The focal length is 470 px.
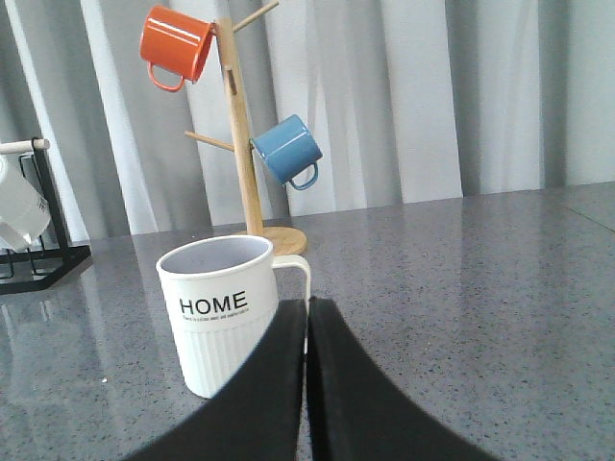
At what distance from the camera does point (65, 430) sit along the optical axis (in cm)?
32.1

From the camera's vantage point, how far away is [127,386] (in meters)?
0.363

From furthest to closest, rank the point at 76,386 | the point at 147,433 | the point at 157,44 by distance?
the point at 157,44, the point at 76,386, the point at 147,433

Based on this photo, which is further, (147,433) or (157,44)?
(157,44)

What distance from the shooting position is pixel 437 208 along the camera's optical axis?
710 millimetres

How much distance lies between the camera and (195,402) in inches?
13.22

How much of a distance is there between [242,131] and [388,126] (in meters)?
0.266

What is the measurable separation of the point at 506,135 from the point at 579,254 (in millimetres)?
282

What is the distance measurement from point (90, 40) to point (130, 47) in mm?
55

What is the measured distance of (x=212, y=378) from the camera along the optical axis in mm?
327

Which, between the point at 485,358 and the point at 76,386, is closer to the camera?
the point at 485,358

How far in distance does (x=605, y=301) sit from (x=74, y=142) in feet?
2.452

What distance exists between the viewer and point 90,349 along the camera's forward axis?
0.427 m

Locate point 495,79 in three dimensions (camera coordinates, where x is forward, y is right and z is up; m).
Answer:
(0.710, 0.284, 0.209)

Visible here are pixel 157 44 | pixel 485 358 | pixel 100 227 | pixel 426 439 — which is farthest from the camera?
pixel 100 227

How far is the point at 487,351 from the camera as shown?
35.2 centimetres

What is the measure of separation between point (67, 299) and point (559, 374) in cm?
49.2

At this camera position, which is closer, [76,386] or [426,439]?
[426,439]

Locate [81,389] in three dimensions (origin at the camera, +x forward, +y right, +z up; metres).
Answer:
(0.365, -0.171, -0.130)

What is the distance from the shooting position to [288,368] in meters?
0.081

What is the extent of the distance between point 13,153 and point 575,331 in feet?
2.051

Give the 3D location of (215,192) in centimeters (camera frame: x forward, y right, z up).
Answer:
(78.3, -14.7, 4.4)

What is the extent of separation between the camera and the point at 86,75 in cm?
73.8
